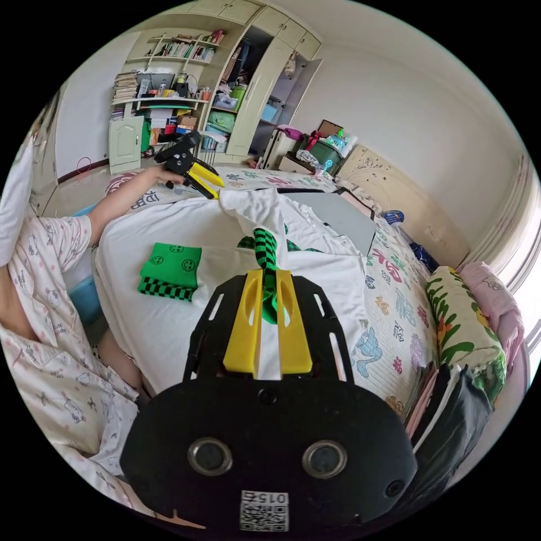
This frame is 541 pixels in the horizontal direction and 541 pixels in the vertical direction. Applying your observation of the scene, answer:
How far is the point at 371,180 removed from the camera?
6.578ft

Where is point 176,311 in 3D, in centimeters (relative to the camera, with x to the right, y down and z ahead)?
(-18.2, 7.3, 27.2)

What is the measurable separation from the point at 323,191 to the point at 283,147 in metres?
1.794

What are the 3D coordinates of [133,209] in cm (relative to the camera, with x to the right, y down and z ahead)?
(-47.9, -22.7, 40.9)

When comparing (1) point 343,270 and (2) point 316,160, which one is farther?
(2) point 316,160

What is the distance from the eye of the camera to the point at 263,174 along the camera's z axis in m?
1.070

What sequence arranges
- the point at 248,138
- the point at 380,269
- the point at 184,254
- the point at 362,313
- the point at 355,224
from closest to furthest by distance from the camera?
the point at 184,254 → the point at 362,313 → the point at 380,269 → the point at 355,224 → the point at 248,138

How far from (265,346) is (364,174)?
2.922 m

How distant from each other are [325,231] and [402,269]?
0.793m

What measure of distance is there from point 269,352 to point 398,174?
117.98 inches

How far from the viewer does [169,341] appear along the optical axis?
23.5cm

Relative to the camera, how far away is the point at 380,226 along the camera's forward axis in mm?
1500

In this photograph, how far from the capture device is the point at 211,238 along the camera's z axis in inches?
16.82

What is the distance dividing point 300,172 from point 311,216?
182.6 centimetres

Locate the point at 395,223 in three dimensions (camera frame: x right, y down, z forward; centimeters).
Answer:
(190.7, -76.7, 190.0)

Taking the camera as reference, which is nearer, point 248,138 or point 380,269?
point 380,269

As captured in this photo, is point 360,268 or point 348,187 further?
point 348,187

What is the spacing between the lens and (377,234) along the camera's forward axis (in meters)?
1.217

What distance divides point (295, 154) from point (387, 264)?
2.347 m

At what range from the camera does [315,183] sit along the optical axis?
1.532 m

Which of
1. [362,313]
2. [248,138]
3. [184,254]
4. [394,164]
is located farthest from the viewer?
[248,138]

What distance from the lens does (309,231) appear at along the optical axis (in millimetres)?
652

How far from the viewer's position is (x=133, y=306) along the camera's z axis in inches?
9.39
